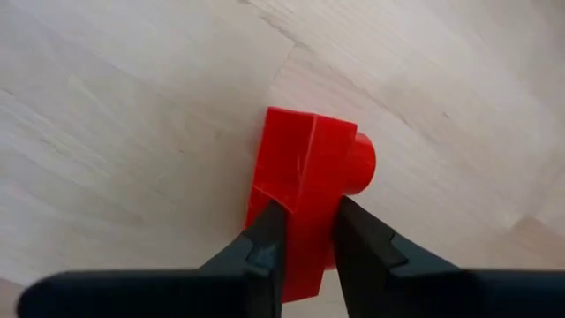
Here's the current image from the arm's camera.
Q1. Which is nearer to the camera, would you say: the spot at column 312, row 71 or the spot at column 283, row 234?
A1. the spot at column 283, row 234

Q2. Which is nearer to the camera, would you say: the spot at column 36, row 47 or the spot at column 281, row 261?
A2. the spot at column 281, row 261

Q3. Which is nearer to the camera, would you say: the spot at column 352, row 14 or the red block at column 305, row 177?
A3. the red block at column 305, row 177

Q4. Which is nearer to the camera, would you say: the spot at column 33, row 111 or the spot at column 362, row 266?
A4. the spot at column 362, row 266

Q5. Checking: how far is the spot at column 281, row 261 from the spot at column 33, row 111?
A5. 11 cm

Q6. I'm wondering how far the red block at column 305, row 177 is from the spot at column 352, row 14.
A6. 7 cm

